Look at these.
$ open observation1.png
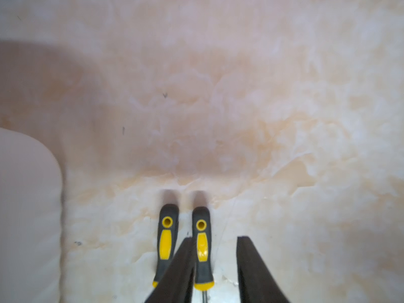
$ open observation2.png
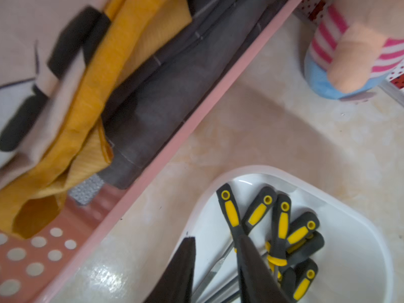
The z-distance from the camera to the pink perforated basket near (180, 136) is 10 centimetres.
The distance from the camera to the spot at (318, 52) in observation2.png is 14 centimetres.
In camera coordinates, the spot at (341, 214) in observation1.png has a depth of 16 centimetres.
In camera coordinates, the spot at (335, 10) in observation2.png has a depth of 12 centimetres.
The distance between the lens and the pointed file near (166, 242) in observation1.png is 14 centimetres.
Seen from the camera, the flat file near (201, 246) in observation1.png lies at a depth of 14 centimetres.
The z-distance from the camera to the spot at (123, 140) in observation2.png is 11 centimetres.
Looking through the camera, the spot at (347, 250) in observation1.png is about 16 centimetres away.
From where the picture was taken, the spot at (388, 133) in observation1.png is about 16 centimetres away.
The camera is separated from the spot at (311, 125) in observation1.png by 16 centimetres.
